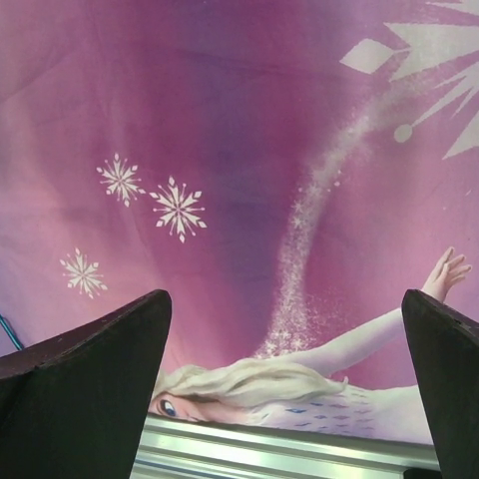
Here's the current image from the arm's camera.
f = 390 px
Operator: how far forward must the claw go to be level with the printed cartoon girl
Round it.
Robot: 3 centimetres.
